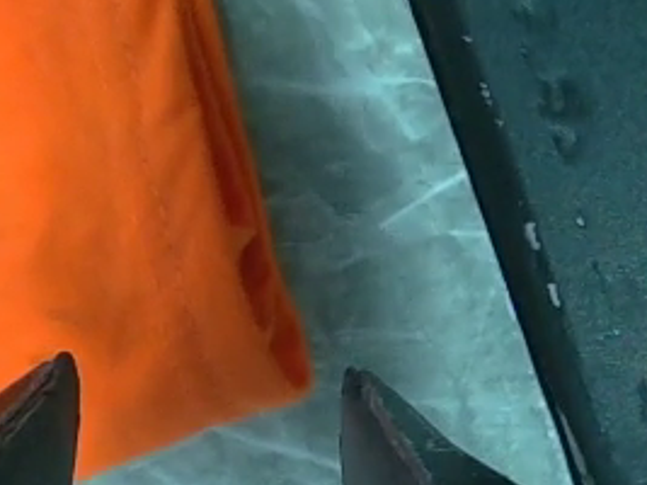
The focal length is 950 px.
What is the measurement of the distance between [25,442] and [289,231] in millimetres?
79

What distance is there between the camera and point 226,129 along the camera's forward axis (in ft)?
0.556

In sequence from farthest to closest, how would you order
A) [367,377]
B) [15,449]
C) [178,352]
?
[178,352], [367,377], [15,449]

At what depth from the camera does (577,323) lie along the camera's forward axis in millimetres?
173

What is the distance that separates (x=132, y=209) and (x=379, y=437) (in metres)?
0.075

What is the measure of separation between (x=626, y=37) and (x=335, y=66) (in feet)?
0.165

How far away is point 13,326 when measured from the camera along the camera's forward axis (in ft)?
0.568

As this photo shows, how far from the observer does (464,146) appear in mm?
174

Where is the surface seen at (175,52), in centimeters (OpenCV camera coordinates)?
(-2.6, -3.3, 16.6)

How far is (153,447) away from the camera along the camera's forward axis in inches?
6.72

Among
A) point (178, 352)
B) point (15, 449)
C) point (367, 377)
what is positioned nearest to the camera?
point (15, 449)

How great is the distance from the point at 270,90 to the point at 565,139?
0.176ft

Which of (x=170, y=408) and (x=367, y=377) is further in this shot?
(x=170, y=408)

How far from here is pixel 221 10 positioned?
0.177 meters

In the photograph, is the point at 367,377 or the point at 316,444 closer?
the point at 367,377

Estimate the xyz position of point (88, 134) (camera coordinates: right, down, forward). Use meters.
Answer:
(-0.042, -0.019, 0.168)

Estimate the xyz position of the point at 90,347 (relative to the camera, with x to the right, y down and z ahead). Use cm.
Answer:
(-4.3, 1.9, 17.0)

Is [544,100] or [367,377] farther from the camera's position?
[544,100]

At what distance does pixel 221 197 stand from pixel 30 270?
0.127ft

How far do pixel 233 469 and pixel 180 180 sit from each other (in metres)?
0.058

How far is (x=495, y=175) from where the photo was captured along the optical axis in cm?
17.4

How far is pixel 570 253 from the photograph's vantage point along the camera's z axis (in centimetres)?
17.2

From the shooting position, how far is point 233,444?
0.596ft
